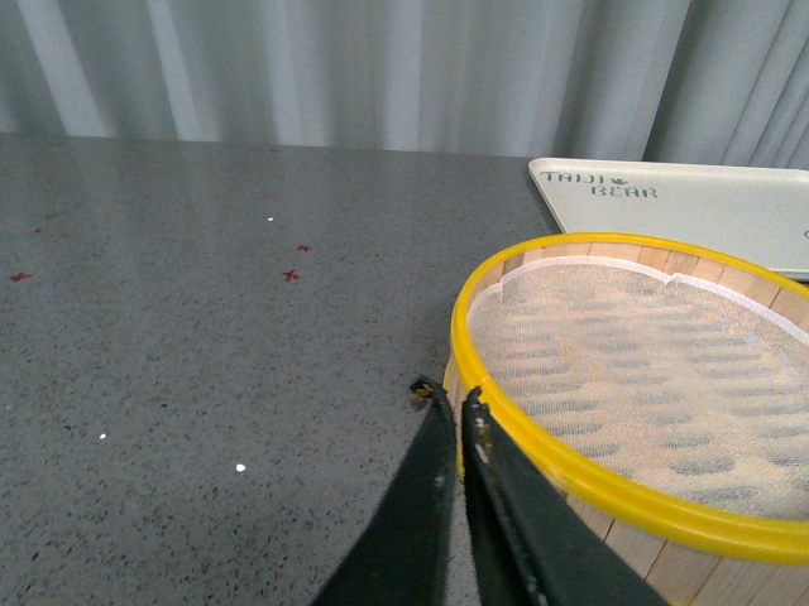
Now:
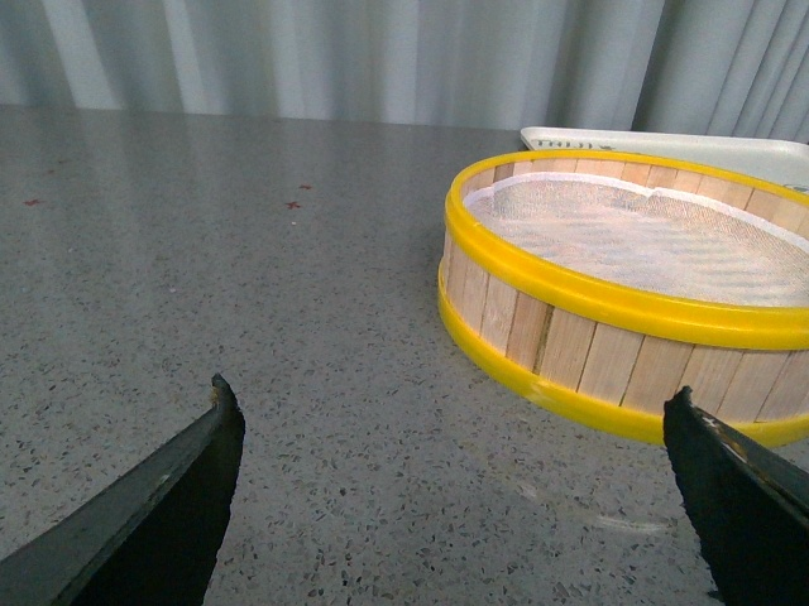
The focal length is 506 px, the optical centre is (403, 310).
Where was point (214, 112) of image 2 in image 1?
[209, 140]
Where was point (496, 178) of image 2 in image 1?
[504, 271]
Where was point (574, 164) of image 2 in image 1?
[588, 248]
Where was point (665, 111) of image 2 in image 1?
[680, 137]
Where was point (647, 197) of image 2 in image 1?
[665, 283]
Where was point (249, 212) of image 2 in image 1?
[245, 287]
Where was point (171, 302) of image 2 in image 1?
[162, 424]
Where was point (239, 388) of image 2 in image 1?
[234, 550]
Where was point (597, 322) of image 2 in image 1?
[615, 519]
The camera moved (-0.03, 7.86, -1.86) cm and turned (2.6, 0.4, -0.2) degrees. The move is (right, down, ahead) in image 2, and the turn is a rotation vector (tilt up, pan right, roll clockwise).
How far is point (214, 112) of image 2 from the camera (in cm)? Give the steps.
Same point in image 1: (209, 140)
Lens distortion: small
Without the rotation = (209, 140) rotated by (-2.6, -0.4, 0.2) degrees = (208, 164)
Disparity in y = 164 - 112 = 52 px
Pixels from centre = 164 - 310 = -146 px
Depth = (focal length × move down - pixels from centre × move ahead) / disparity = (506 × 7.86 - (-146) × (-1.86)) / 52 = (3977.16 - 271.56) / 52 = 3705.6 / 52 = 71.3 cm
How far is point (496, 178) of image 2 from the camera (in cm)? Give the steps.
Same point in image 1: (504, 271)
Lens distortion: small
Without the rotation = (504, 271) rotated by (-2.6, -0.4, 0.2) degrees = (500, 294)
Disparity in y = 294 - 178 = 116 px
Pixels from centre = 294 - 310 = -16 px
Depth = (focal length × move down - pixels from centre × move ahead) / disparity = (506 × 7.86 - (-16) × (-1.86)) / 116 = (3977.16 - 29.76) / 116 = 3947.4 / 116 = 34.0 cm
